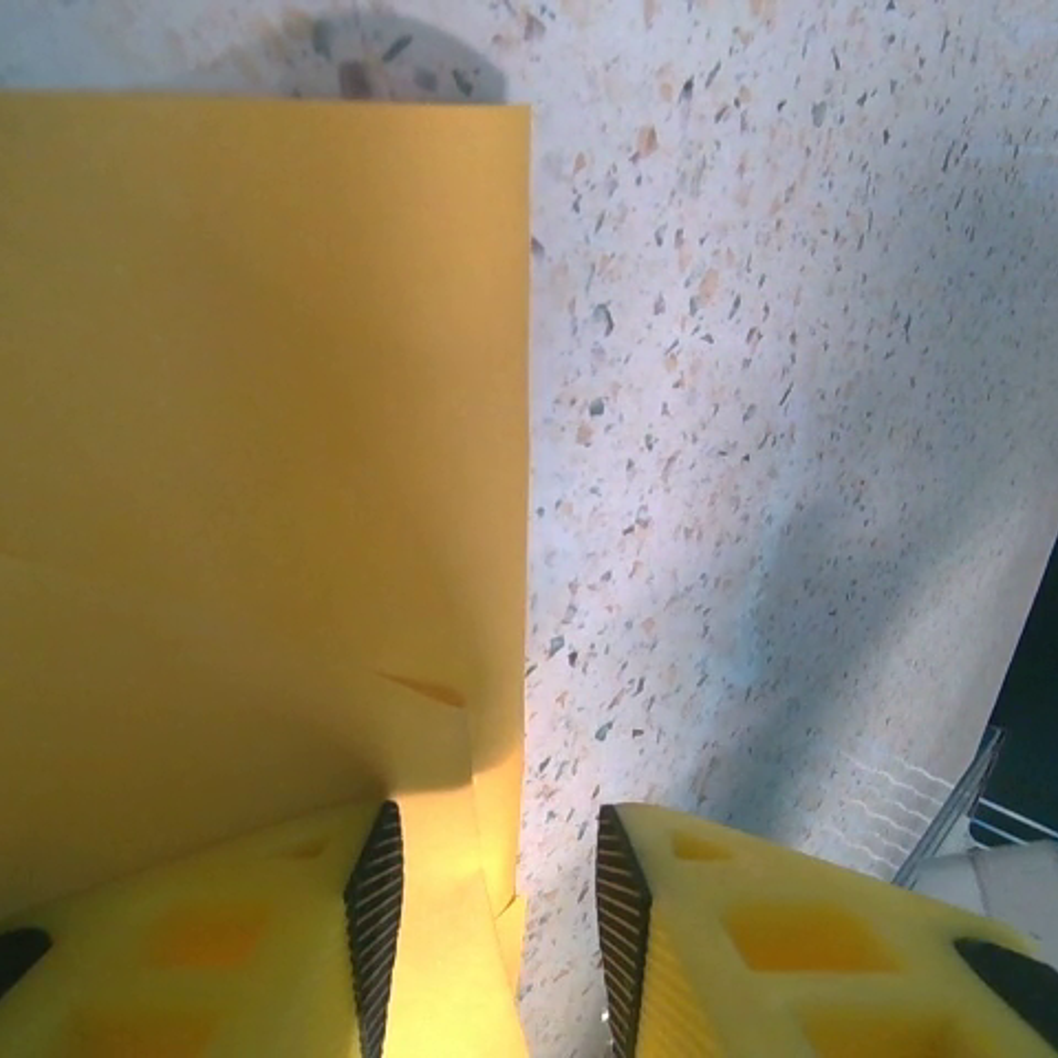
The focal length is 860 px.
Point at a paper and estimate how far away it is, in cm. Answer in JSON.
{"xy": [164, 362], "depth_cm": 5.9}
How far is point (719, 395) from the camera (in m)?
0.126
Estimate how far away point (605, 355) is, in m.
0.101
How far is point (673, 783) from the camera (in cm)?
16.2
